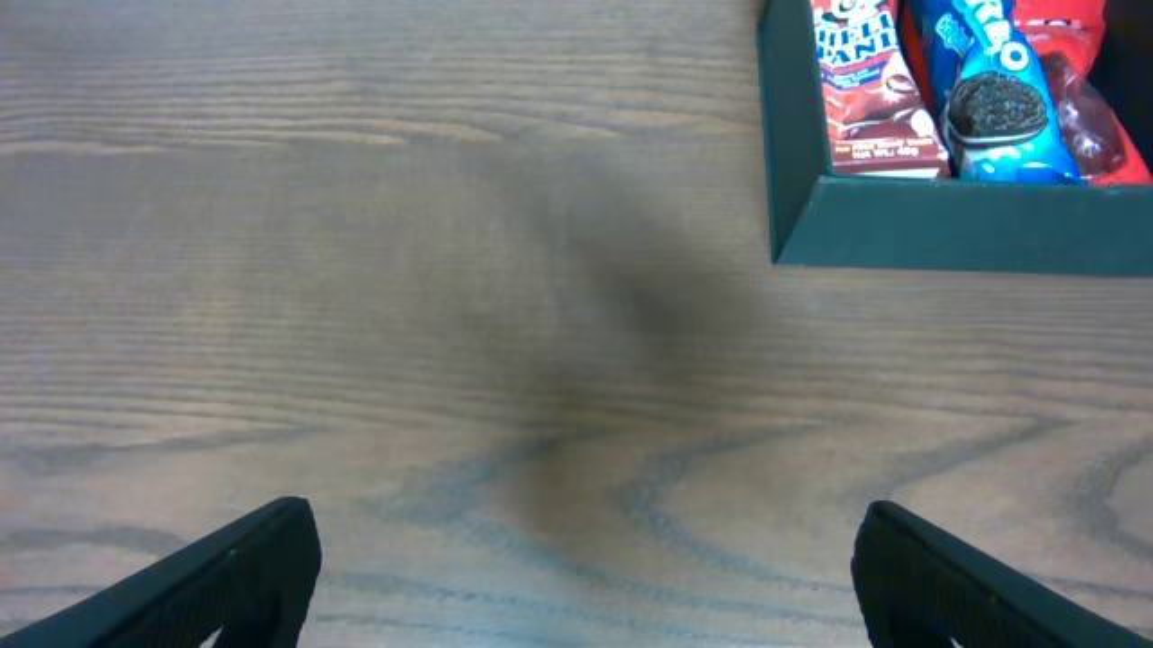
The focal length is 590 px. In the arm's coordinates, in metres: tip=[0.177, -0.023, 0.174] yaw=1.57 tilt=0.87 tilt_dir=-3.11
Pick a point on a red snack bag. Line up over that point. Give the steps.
Red snack bag: at (1071, 35)
Spot straight below the gripper: (593, 563)
Gap right in the picture ≈ 0.260 m
Gap up in the picture ≈ 0.266 m
Picture right, in the arm's axes = (cos(yaw), sin(yaw)) = (cos(1.57), sin(1.57)) = (0.001, 1.000)
Picture up, in the arm's axes = (-sin(yaw), cos(yaw)) = (-1.000, 0.001)
Move = gap right × picture right + gap up × picture up = 0.260 × (0.001, 1.000) + 0.266 × (-1.000, 0.001) = (-0.266, 0.260) m
New position = tip + move = (0.177, -0.023) + (-0.266, 0.260) = (-0.089, 0.237) m
Length of the move = √((-0.266)² + 0.260²) = 0.372 m
Lined up to begin with (within 0.02 m)? 0.372 ≥ 0.02, so no
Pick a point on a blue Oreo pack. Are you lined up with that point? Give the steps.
Blue Oreo pack: at (998, 123)
Spot straight below the gripper: (593, 563)
Gap right in the picture ≈ 0.185 m
Gap up in the picture ≈ 0.184 m
Picture right, in the arm's axes = (cos(yaw), sin(yaw)) = (cos(1.57), sin(1.57)) = (0.001, 1.000)
Picture up, in the arm's axes = (-sin(yaw), cos(yaw)) = (-1.000, 0.001)
Move = gap right × picture right + gap up × picture up = 0.185 × (0.001, 1.000) + 0.184 × (-1.000, 0.001) = (-0.184, 0.185) m
New position = tip + move = (0.177, -0.023) + (-0.184, 0.185) = (-0.007, 0.162) m
Length of the move = √((-0.184)² + 0.185²) = 0.261 m
Lined up (within 0.02 m)? 0.261 ≥ 0.02, so no
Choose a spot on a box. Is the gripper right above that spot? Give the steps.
Box: at (858, 222)
Spot straight below the gripper: (593, 563)
Gap right in the picture ≈ 0.128 m
Gap up in the picture ≈ 0.152 m
Picture right, in the arm's axes = (cos(yaw), sin(yaw)) = (cos(1.57), sin(1.57)) = (0.001, 1.000)
Picture up, in the arm's axes = (-sin(yaw), cos(yaw)) = (-1.000, 0.001)
Move = gap right × picture right + gap up × picture up = 0.128 × (0.001, 1.000) + 0.152 × (-1.000, 0.001) = (-0.152, 0.128) m
New position = tip + move = (0.177, -0.023) + (-0.152, 0.128) = (0.025, 0.105) m
Length of the move = √((-0.152)² + 0.128²) = 0.199 m
Lined up (within 0.02 m)? 0.199 ≥ 0.02, so no
